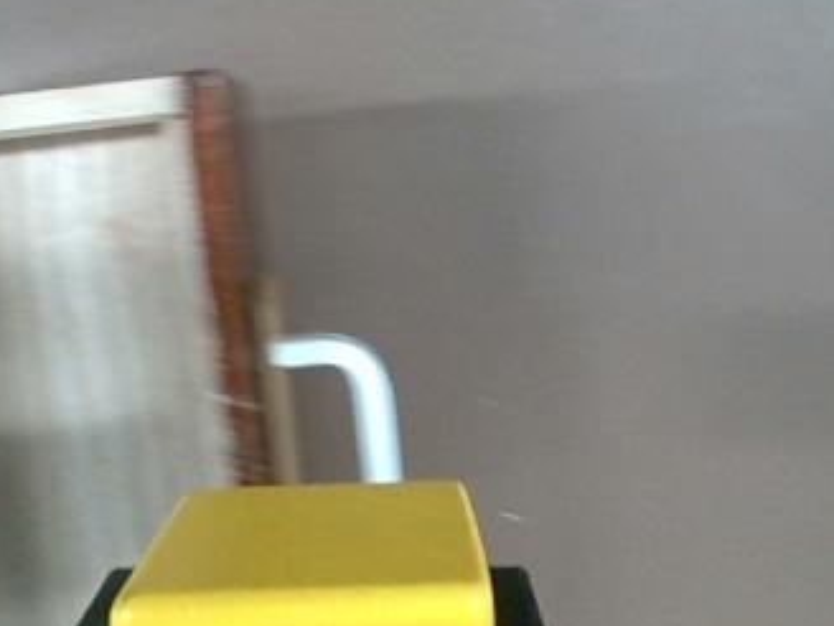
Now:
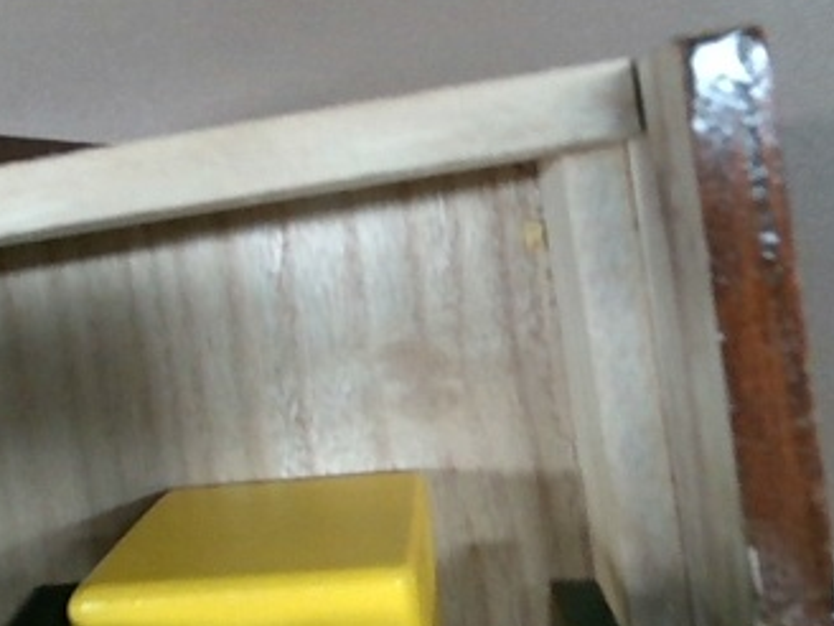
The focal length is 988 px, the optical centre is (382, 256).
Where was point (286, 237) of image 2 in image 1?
[52, 154]
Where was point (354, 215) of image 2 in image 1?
[91, 143]
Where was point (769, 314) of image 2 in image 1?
[219, 196]
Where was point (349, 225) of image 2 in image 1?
[88, 149]
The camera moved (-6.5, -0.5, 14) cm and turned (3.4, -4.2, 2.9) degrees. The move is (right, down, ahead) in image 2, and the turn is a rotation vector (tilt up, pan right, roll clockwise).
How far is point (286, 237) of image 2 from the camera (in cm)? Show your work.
In image 1: (52, 154)
Lens distortion: small
Without the rotation = (52, 154) rotated by (-3.4, 4.2, -2.9) degrees = (129, 229)
Disparity in x = 129 - 286 = -157 px
Pixels from centre = 129 - 382 = -253 px
Depth = (focal length · move right - pixels from centre · move ahead) / disparity = (988 · (-6.5) - (-253) · 14) / (-157) = (-6422 - (-3542)) / (-157) = -2880 / (-157) = 18.3 cm
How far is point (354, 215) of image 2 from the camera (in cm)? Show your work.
In image 1: (91, 143)
Lens distortion: small
Without the rotation = (91, 143) rotated by (-3.4, 4.2, -2.9) degrees = (166, 216)
Disparity in x = 166 - 354 = -188 px
Pixels from centre = 166 - 382 = -216 px
Depth = (focal length · move right - pixels from centre · move ahead) / disparity = (988 · (-6.5) - (-216) · 14) / (-188) = (-6422 - (-3024)) / (-188) = -3398 / (-188) = 18.1 cm
